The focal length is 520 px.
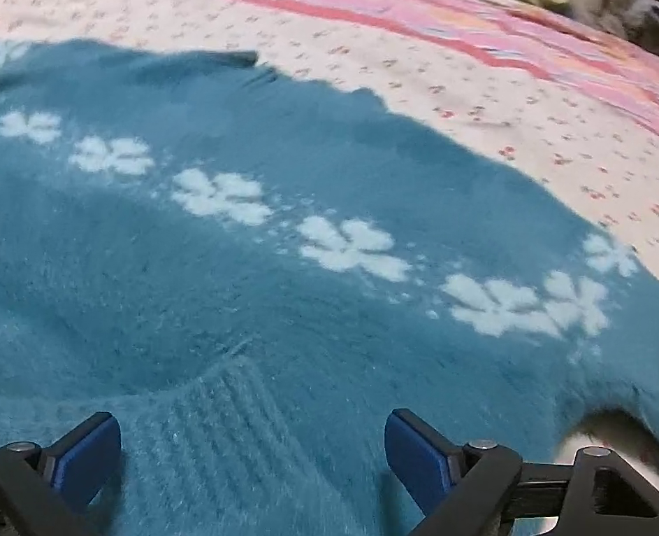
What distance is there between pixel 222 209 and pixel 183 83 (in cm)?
15.8

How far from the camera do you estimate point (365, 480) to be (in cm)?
17.3

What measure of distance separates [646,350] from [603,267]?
0.069 meters

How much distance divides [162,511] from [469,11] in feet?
2.731

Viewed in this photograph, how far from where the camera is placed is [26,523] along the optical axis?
2.29 inches

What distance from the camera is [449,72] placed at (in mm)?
517

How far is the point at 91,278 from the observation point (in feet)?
0.699

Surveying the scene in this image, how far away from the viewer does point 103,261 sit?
0.720 ft

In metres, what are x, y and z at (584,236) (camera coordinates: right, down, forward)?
(0.163, -0.021, 0.305)

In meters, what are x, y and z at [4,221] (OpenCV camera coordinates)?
(-0.161, -0.025, 0.225)

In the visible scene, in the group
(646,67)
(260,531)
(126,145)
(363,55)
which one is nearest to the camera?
(260,531)

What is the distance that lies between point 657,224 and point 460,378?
0.309 metres

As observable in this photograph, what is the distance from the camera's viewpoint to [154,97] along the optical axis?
1.130 feet

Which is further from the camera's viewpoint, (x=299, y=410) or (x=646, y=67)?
(x=646, y=67)

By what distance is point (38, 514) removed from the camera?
0.061m

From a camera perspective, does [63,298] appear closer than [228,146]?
Yes

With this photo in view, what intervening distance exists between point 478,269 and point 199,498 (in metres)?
0.175

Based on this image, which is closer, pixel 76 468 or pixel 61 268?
pixel 76 468

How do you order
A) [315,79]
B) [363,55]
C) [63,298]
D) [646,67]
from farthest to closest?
[646,67] → [363,55] → [315,79] → [63,298]

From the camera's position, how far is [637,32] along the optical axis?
1.555 meters

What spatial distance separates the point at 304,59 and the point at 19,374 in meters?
0.396

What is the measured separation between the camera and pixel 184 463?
6.10 inches

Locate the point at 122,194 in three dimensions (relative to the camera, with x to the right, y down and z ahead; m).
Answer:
(-0.106, -0.039, 0.255)
